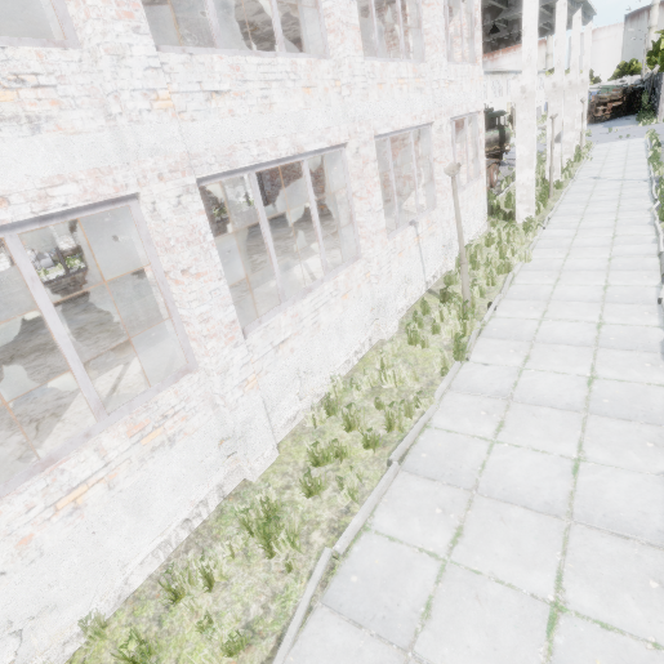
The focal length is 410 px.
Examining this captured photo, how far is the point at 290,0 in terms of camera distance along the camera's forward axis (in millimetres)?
11556

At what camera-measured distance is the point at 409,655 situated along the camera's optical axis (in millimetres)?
3664

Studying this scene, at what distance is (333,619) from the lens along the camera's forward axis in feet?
13.3

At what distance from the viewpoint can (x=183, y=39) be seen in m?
12.7

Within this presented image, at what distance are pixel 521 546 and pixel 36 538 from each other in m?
4.81

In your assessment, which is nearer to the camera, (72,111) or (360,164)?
(72,111)

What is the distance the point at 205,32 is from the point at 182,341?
12148 mm

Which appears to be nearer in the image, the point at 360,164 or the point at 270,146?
the point at 270,146

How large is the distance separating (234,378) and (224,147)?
117 inches

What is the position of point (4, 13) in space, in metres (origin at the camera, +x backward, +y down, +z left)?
(-8.39, -6.66, 6.87)

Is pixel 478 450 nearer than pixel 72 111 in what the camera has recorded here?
No

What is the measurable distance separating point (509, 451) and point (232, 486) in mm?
3858

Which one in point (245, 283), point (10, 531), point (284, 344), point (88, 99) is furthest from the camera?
point (245, 283)

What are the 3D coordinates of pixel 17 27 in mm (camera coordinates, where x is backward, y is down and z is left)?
(-9190, -6957, 7224)

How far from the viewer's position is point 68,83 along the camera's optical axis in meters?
3.69

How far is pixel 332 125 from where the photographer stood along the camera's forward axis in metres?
7.13

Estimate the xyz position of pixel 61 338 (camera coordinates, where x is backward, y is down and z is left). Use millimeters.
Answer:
(-3912, 66, 2642)

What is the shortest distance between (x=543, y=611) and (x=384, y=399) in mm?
3800

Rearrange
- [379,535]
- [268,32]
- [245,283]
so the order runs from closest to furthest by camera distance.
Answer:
[379,535]
[245,283]
[268,32]

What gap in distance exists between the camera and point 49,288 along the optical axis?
12.7 metres

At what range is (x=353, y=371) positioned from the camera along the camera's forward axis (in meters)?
8.22

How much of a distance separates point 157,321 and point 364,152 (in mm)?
5906

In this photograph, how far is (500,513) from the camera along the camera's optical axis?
189 inches
